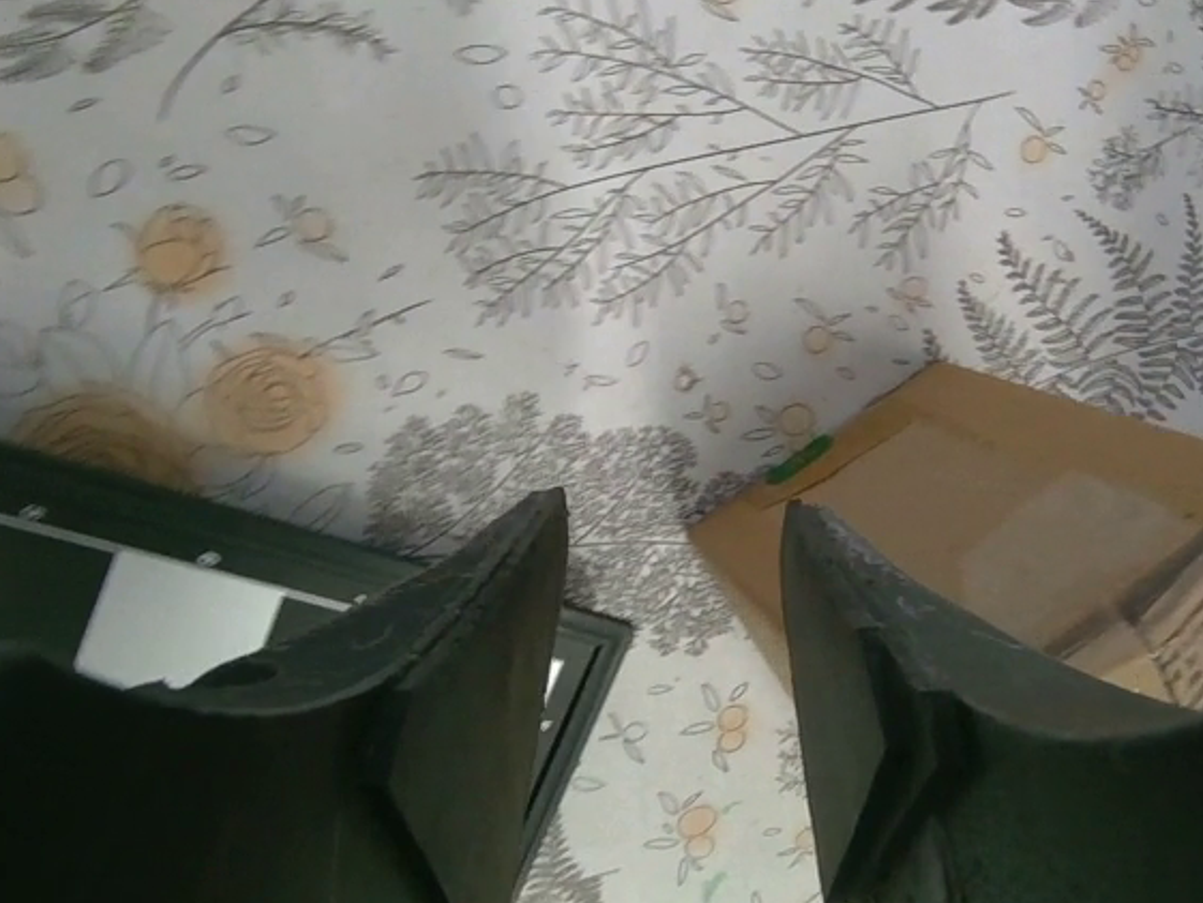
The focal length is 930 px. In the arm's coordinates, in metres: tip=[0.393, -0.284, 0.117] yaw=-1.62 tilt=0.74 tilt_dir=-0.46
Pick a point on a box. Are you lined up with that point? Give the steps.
Box: pixel (1120, 537)
Spot straight below the gripper: (537, 403)
Error right in the image ≈ 0.094 m
Error up in the image ≈ -0.012 m
Image right, in the arm's axes = (cos(yaw), sin(yaw)) = (cos(-1.62), sin(-1.62)) = (-0.049, -0.999)
Image up, in the arm's axes = (-sin(yaw), cos(yaw)) = (0.999, -0.049)
Move = error right × image right + error up × image up = 0.094 × (-0.049, -0.999) + (-0.012) × (0.999, -0.049) = (-0.017, -0.093) m
New position = tip + move = (0.393, -0.284) + (-0.017, -0.093) = (0.376, -0.377) m
Distance to move = √((-0.017)² + (-0.093)²) = 0.095 m
Lined up (within 0.02 m)? 0.095 ≥ 0.02, so no
